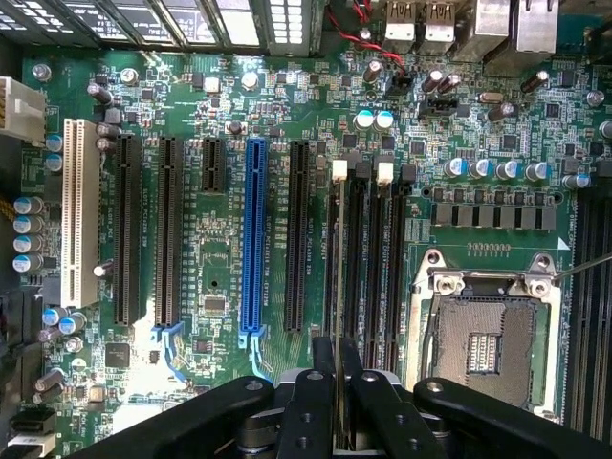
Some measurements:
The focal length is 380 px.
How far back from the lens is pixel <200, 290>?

18.6 cm or so.

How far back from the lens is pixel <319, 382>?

10.6 cm or so.

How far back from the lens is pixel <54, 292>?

17.9 cm or so.

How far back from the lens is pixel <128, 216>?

17.6 cm or so.

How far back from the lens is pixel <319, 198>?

18.4 cm or so.

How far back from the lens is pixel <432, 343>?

18.6 cm or so.

